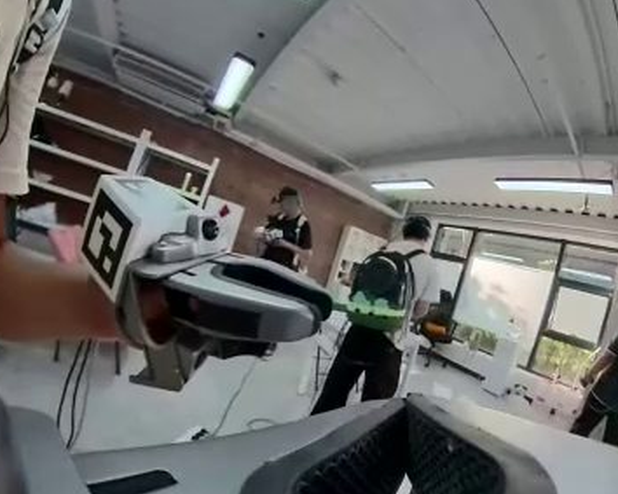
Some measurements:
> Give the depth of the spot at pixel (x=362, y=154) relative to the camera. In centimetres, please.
411.4 centimetres
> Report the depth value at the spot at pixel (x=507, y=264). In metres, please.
3.630 metres
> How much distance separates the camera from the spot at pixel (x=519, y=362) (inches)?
117.2 inches
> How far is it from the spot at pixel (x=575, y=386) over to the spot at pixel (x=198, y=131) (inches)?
277.8 inches
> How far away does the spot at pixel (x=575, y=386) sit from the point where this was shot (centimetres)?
209.5 centimetres
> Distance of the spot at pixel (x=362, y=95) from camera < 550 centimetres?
yes
